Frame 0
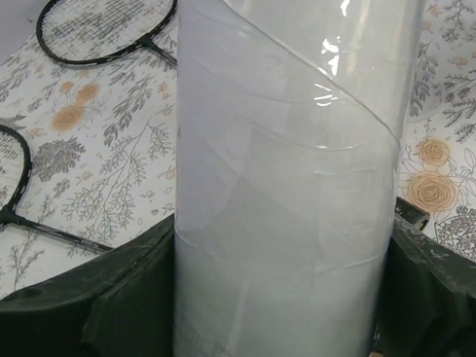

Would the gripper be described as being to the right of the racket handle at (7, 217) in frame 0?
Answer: yes
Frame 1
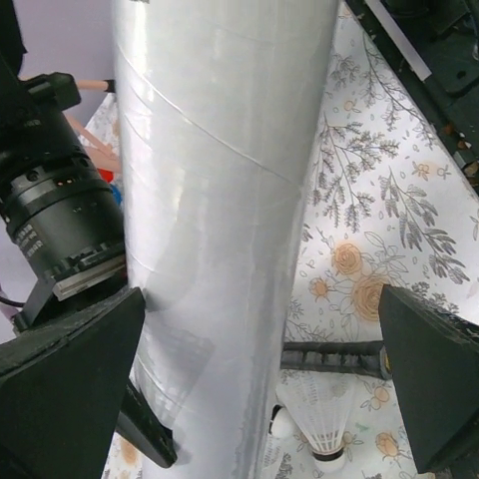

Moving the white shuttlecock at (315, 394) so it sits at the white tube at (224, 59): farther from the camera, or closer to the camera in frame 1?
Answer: closer
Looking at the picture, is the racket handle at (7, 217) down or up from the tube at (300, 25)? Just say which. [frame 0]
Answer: down
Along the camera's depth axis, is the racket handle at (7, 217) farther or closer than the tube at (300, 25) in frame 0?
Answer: farther
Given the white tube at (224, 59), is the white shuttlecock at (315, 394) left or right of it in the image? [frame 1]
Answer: right
